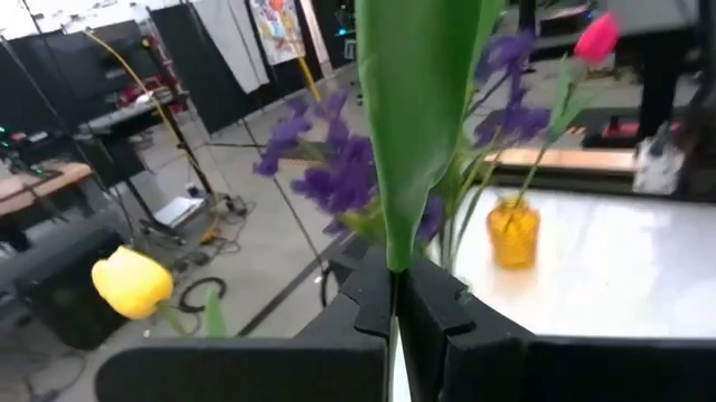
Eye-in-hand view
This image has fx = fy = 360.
1. Estimate how far from the lens the spot at (37, 53) is. Use cm. Format: JSON
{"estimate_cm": 217}
2. What depth does the camera see the spot at (554, 34) at in cm? Format: JSON
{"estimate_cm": 114}
3. I want to know how far the spot at (15, 156) is from the camera. Use cm. Format: JSON
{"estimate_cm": 223}
4. For the log: distance between the spot at (59, 350) and the spot at (71, 36) in cm? Format: JSON
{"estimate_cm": 189}
5. Quick one: depth of the spot at (5, 240) in cm? Format: JSON
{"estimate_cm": 211}
6. What's the camera's distance to the spot at (71, 36) in cm? Format: JSON
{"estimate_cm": 218}
